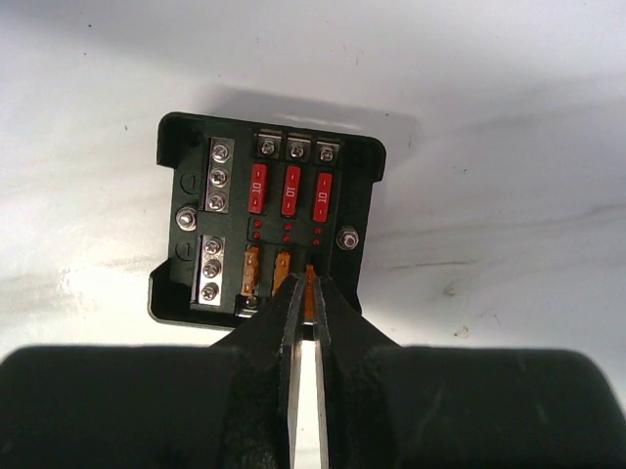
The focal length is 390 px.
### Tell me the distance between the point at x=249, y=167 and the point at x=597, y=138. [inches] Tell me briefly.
Just about 6.3 inches.

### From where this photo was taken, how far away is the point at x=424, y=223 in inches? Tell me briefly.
Depth: 7.2 inches.

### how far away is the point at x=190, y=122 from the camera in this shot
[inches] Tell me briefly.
5.9 inches, roughly.

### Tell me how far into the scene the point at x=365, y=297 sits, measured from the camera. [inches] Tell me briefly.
7.4 inches.

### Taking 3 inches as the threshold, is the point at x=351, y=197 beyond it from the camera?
yes

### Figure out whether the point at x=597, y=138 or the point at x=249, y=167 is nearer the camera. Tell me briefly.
The point at x=249, y=167, it seems.

